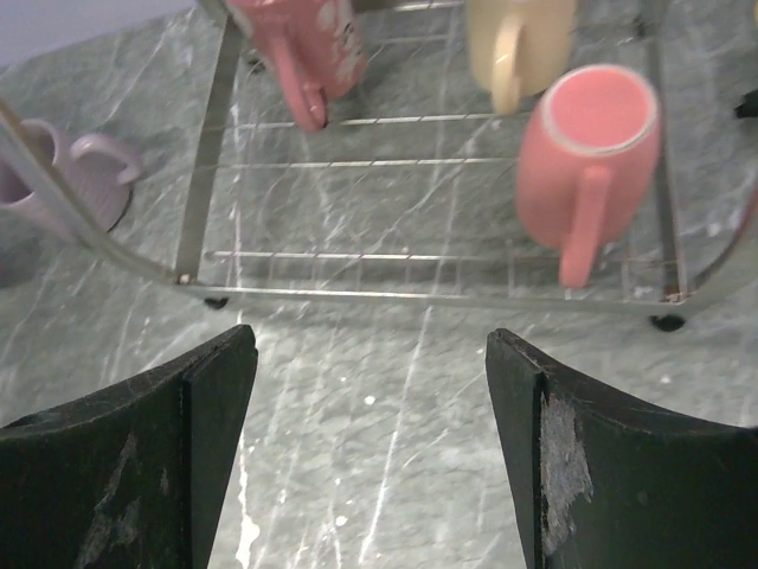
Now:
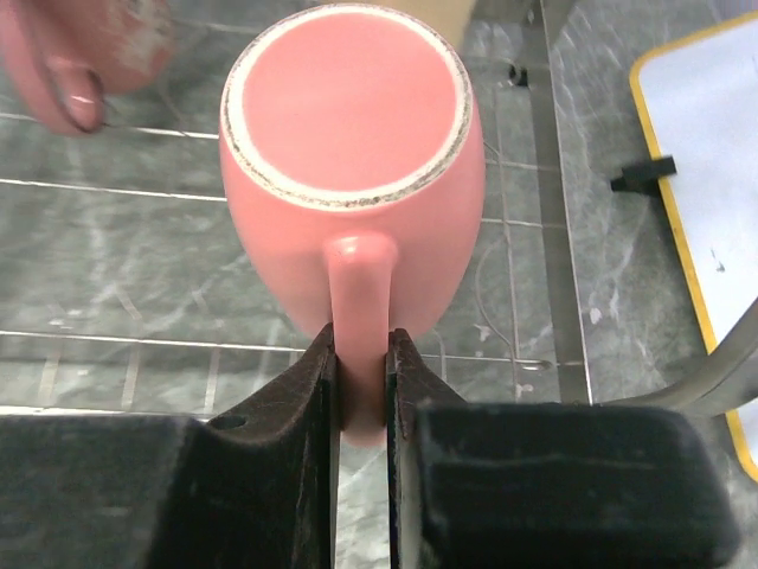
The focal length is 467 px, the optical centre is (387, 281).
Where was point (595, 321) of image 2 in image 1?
[713, 234]
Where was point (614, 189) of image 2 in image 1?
[739, 116]
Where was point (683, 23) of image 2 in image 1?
out of view
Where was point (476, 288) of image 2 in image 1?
hidden
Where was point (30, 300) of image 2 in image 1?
[288, 241]
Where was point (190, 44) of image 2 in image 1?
[371, 54]
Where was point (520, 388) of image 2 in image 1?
[640, 289]
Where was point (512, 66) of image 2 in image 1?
[636, 20]
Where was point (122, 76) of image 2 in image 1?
[337, 87]
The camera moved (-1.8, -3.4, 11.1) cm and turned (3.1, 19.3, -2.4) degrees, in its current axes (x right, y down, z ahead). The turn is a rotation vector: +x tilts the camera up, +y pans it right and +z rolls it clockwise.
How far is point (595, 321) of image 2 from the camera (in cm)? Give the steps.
Same point in image 1: (713, 234)
Lens distortion: small
With the camera's turn undone = (713, 234) rotated by (-3.1, -19.3, 2.4) degrees = (518, 273)
Disparity in x = 518 - 595 = -77 px
Pixels from centre = 518 - 387 = 131 px
Depth = (focal length · move right - pixels from centre · move ahead) / disparity = (467 · (-1.8) - 131 · 11.1) / (-77) = (-840.6 - 1454.1) / (-77) = -2294.7 / (-77) = 29.8 cm
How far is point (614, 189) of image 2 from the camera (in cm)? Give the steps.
Same point in image 1: (739, 116)
Lens distortion: small
With the camera's turn undone = (739, 116) rotated by (-3.1, -19.3, 2.4) degrees = (538, 177)
Disparity in x = 538 - 614 = -76 px
Pixels from centre = 538 - 387 = 151 px
Depth = (focal length · move right - pixels from centre · move ahead) / disparity = (467 · (-1.8) - 151 · 11.1) / (-76) = (-840.6 - 1676.1) / (-76) = -2516.7 / (-76) = 33.1 cm
